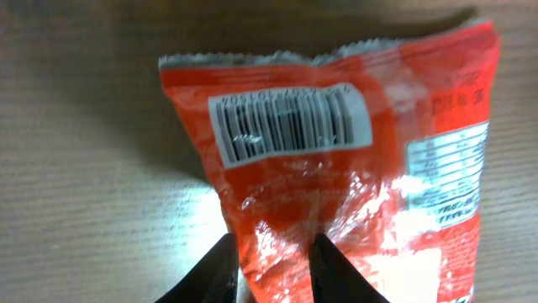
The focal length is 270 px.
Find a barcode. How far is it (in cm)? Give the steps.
Position in the image: (289, 124)
Opposite edges: (213, 133), (367, 109)
Span in pixels = √((367 − 213)² + (133 − 109)²) = 156 px
Real span ≈ 4.5 cm
Distance = focal length × real span / span in pixels = 270 × 4.5 / 156 = 7.8 cm
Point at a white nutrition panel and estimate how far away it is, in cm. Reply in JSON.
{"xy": [445, 172], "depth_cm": 8.8}
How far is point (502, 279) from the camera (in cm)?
16.9
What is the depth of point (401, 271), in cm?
9.9
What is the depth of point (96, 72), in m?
0.089
